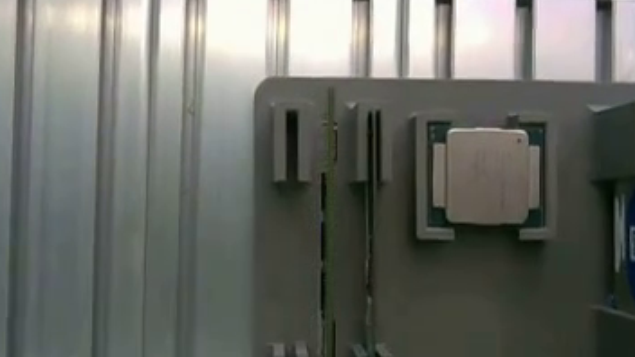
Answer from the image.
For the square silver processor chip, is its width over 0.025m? Yes.
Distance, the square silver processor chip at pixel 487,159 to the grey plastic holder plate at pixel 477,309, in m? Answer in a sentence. Going straight from the square silver processor chip at pixel 487,159 to the grey plastic holder plate at pixel 477,309 covers 0.070m.
